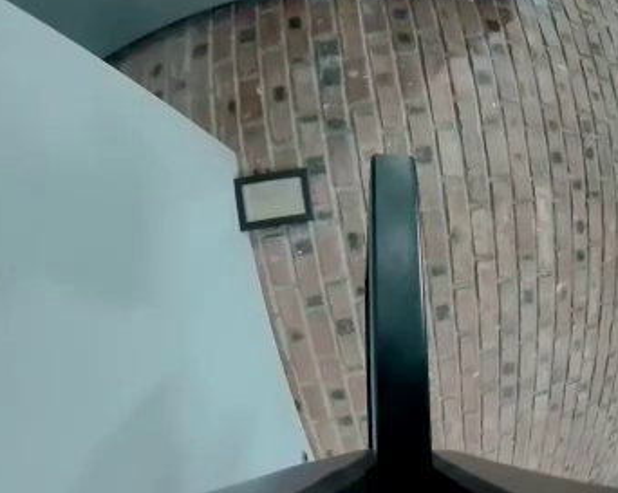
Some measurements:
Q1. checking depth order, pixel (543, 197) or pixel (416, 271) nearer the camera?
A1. pixel (416, 271)

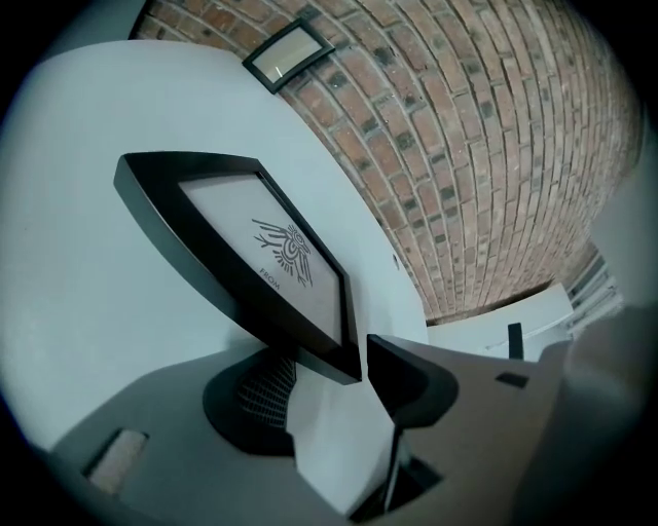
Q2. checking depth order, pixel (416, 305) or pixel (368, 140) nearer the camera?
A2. pixel (368, 140)

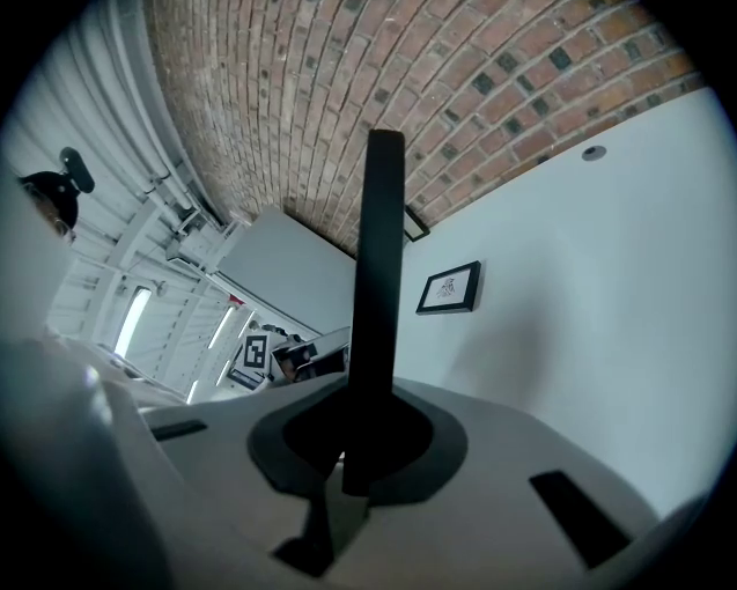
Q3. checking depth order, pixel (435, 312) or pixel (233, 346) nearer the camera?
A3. pixel (435, 312)

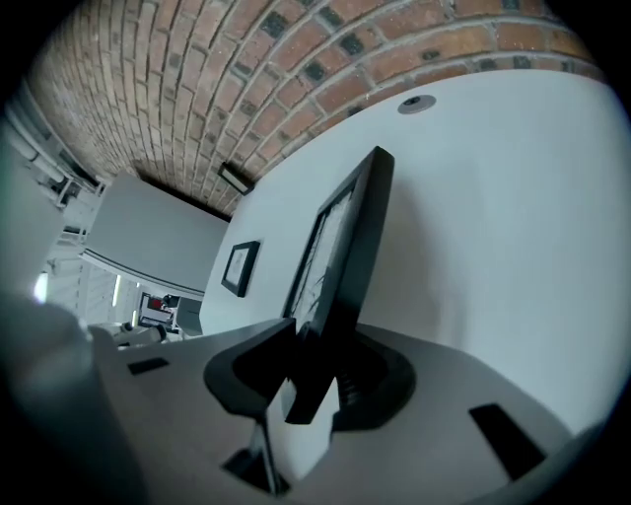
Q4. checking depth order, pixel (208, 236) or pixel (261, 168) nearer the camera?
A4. pixel (261, 168)

